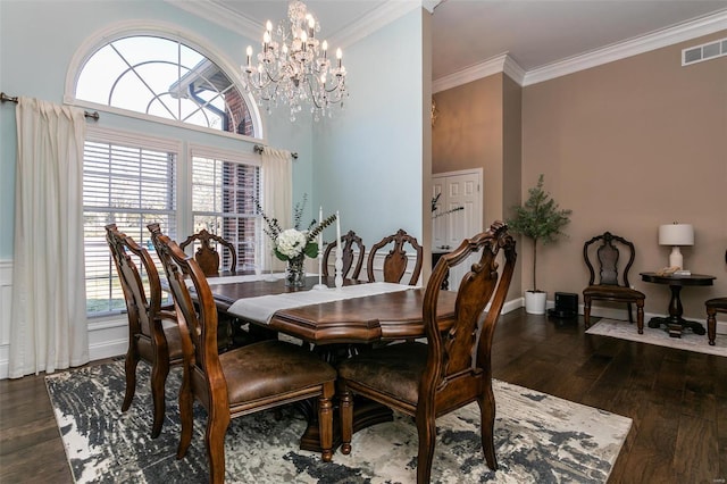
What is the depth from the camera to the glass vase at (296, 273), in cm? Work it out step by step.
Edges: (299, 255), (298, 287)
True size across the view ≈ 22.4 cm
Size in the image = √((299 − 298)² + (287 − 255)²) = 32 px
Focal length ≈ 360 px
Distance from the camera = focal length × true size / size in the image = 360 × 22.4 / 32 = 252.0 cm
